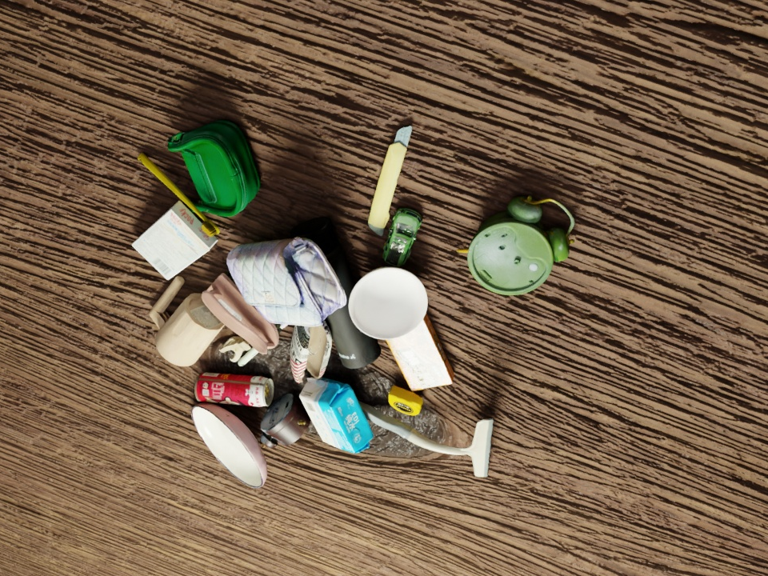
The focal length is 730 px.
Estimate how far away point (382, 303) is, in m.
1.08
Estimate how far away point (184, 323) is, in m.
1.21
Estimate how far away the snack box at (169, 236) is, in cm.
116.5
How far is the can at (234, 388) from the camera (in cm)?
131.5
